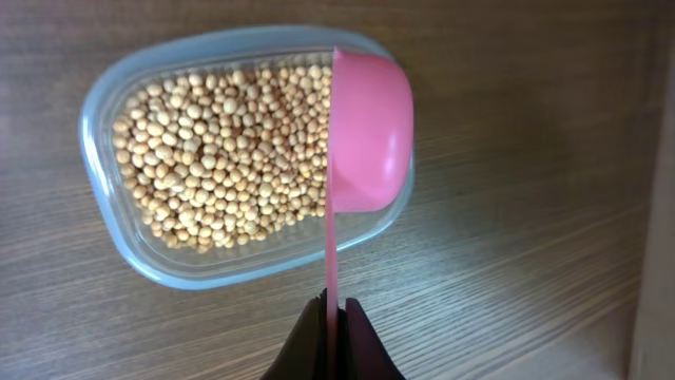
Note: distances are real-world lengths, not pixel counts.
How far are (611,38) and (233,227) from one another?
16.08 inches

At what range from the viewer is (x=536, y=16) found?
0.995 ft

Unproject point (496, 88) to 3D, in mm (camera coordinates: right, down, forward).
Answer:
(145, -90, 304)

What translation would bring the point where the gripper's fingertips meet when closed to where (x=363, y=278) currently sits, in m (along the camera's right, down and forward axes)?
(0.025, 0.041, 0.199)

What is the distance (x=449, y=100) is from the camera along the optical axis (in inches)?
11.36

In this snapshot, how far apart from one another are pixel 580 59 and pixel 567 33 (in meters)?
0.03

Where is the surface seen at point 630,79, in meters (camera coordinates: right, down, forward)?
(0.320, -0.118, 0.366)

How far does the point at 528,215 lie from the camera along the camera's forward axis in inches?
13.86

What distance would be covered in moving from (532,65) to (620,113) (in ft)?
0.48

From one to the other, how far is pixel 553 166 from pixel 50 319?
441mm

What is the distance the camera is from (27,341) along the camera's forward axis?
0.696 ft

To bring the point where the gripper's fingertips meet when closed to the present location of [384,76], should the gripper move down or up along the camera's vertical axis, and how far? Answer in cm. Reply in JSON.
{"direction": "up", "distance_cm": 8.1}

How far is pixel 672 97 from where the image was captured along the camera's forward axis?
1.290 ft

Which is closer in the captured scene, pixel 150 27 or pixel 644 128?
pixel 150 27

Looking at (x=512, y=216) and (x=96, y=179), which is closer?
(x=96, y=179)

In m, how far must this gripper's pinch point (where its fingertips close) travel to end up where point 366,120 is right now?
0.07

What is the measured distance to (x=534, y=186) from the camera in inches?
13.62

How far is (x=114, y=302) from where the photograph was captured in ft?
0.74

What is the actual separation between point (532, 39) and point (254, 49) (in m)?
0.27

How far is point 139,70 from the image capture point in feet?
0.48

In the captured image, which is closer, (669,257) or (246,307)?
(246,307)

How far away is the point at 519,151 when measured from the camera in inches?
12.96

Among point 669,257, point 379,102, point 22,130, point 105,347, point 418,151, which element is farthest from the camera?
point 669,257

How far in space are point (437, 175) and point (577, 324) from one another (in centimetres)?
30.6

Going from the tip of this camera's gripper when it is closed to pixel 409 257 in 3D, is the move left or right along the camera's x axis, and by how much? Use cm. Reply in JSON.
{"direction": "right", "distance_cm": 6.8}

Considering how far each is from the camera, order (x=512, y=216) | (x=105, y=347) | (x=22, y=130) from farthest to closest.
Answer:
1. (x=512, y=216)
2. (x=105, y=347)
3. (x=22, y=130)

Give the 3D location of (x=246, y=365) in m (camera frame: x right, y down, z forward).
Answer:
(-0.070, 0.140, 0.270)
